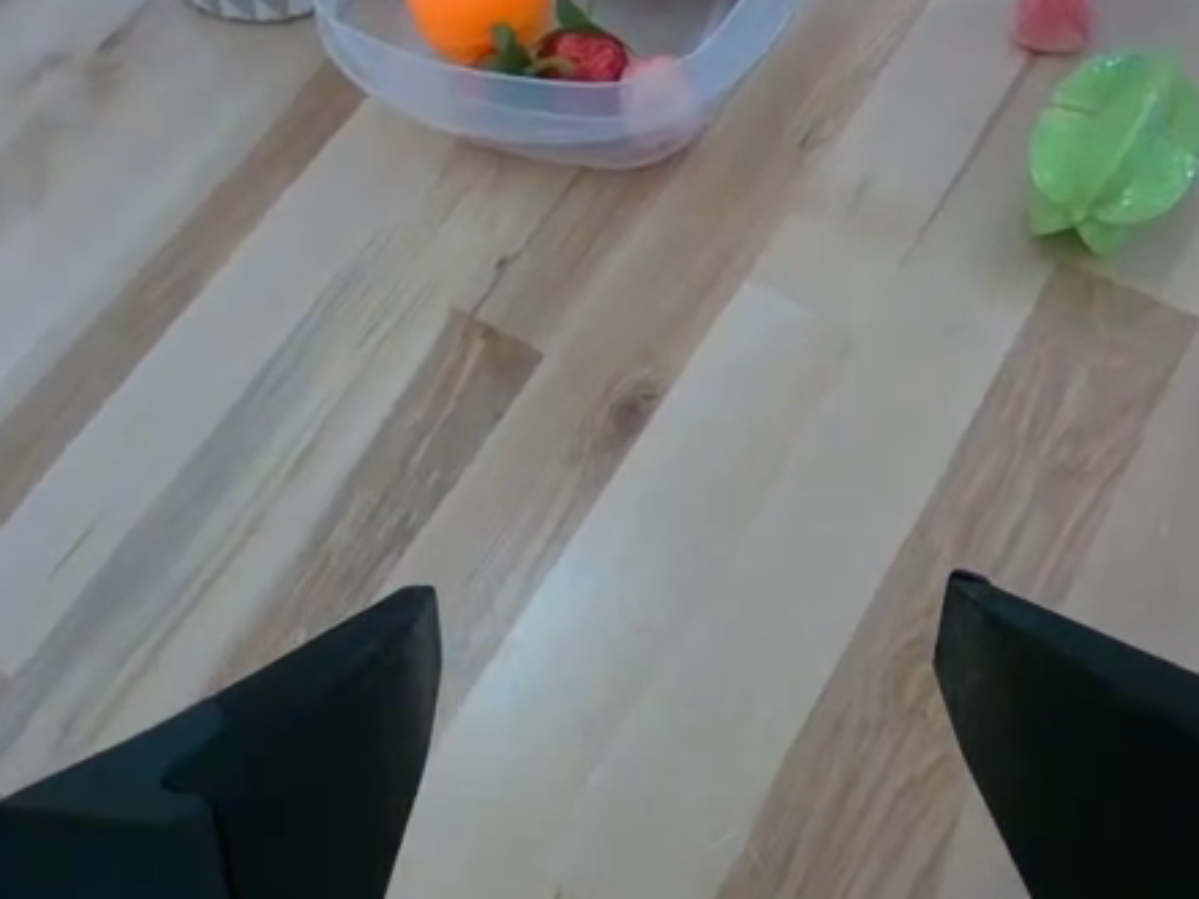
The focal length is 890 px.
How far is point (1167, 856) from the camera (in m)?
0.068
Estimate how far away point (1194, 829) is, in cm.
6.5
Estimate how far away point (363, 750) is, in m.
0.082
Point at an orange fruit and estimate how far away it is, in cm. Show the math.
Location: (467, 12)
Opposite edges: (412, 16), (549, 16)
Size in pixels = 549 - 412 = 137 px
Physical size ~ 4.8 cm
Distance = focal length * physical size / size in pixels = 890 * 4.8 / 137 = 31.2 cm
